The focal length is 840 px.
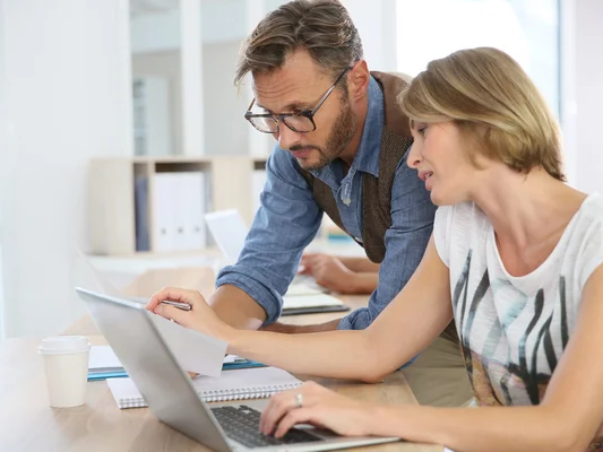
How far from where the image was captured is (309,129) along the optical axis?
5.25 ft

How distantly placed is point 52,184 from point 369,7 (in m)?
1.75

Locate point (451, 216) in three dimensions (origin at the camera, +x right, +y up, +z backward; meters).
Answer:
(0.25, 0.02, -1.37)

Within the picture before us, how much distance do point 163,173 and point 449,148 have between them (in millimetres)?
2709

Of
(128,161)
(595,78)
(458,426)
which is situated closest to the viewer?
(458,426)

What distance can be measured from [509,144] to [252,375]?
529 millimetres

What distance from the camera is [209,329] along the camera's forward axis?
133 cm

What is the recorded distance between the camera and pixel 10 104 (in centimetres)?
374

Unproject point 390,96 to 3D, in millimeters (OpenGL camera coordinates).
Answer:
(180, 261, -1684)

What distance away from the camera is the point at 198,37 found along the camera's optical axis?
4015 mm

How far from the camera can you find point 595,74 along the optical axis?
15.5ft

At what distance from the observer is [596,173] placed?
4.75m

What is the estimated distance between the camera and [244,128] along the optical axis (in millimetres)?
4193

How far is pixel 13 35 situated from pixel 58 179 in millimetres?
669

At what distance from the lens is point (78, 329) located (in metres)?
1.74

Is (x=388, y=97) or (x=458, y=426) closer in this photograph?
(x=458, y=426)

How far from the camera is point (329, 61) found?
161cm

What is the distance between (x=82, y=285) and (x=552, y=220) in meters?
2.80

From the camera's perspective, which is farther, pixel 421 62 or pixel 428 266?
pixel 421 62

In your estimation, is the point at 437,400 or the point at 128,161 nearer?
the point at 437,400

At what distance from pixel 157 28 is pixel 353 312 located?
2.79 m

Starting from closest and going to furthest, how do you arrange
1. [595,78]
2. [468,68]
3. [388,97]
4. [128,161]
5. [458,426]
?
1. [458,426]
2. [468,68]
3. [388,97]
4. [128,161]
5. [595,78]

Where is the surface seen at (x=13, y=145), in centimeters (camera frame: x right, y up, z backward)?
(-129, 36, -373)
